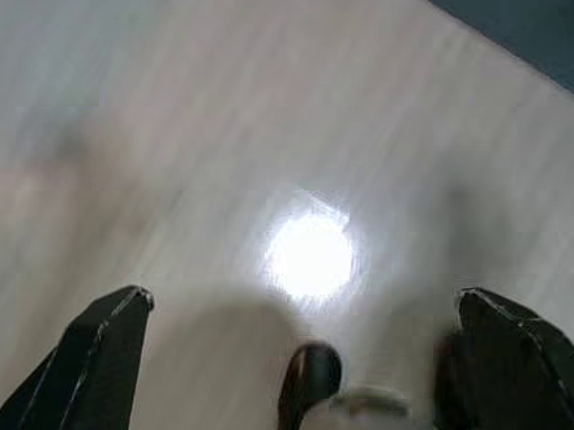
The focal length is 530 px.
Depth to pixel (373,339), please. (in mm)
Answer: 639
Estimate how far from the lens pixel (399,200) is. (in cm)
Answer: 65.6
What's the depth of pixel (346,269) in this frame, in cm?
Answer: 63.9
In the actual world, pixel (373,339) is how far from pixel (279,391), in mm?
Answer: 129
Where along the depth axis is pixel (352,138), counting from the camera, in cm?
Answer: 64.9
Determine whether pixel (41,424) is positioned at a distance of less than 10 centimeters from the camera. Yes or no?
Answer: yes
